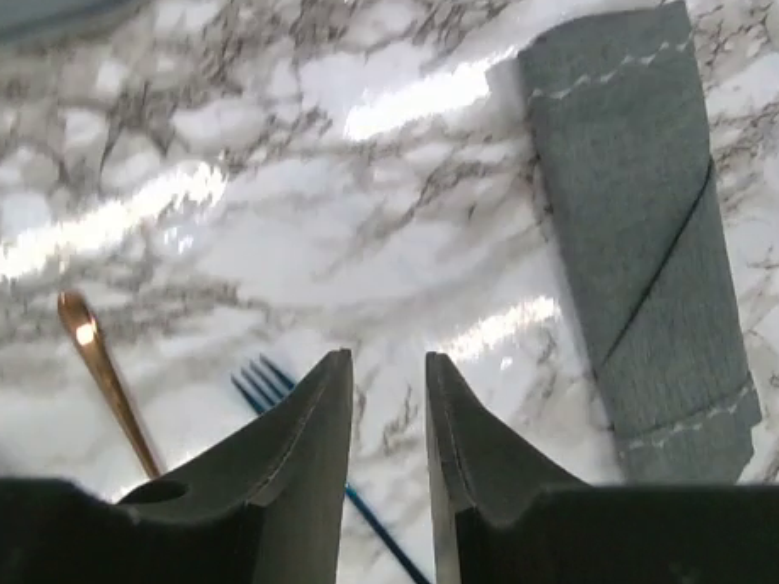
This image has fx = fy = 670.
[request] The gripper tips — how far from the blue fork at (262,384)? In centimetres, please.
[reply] 17.6 cm
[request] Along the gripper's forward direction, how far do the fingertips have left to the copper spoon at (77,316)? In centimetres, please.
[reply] 9.1 cm
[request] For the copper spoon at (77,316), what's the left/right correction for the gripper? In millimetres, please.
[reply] left 140 mm
